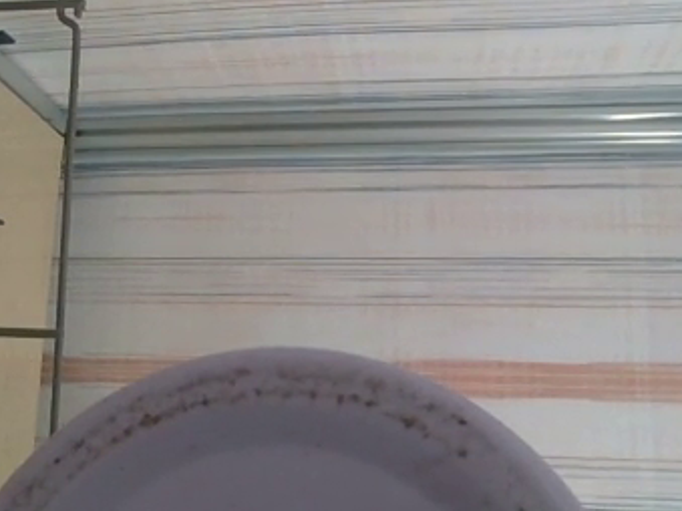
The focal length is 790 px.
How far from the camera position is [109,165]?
848 mm

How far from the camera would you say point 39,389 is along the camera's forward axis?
2.357 ft

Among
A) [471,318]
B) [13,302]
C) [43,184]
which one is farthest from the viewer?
[471,318]

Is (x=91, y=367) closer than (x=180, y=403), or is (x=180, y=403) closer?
(x=180, y=403)

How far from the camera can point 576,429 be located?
0.75 metres

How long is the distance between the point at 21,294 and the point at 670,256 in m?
0.61

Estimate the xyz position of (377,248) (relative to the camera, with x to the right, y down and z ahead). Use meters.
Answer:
(0.036, -0.006, 0.806)

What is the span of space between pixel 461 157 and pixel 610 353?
0.24 meters

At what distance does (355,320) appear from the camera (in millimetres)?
792

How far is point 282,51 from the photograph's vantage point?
70.5cm

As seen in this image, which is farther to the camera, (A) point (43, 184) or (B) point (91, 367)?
(B) point (91, 367)

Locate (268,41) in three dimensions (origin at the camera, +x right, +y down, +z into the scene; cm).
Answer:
(-6.4, -18.6, 69.0)

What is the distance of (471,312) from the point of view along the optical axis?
2.576 feet

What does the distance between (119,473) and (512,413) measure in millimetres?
720

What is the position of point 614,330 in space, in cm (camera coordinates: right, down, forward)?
(26.1, 7.3, 77.0)

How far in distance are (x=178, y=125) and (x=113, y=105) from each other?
0.228 feet

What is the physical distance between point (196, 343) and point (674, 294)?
472 mm

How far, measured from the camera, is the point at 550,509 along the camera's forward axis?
7.9 centimetres

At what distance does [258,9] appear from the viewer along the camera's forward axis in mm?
640

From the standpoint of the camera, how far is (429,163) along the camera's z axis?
2.691 ft

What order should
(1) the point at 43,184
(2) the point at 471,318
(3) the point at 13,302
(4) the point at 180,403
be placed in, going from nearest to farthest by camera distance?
(4) the point at 180,403, (3) the point at 13,302, (1) the point at 43,184, (2) the point at 471,318

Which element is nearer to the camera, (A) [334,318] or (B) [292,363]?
(B) [292,363]

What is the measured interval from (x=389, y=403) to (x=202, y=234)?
2.491 ft
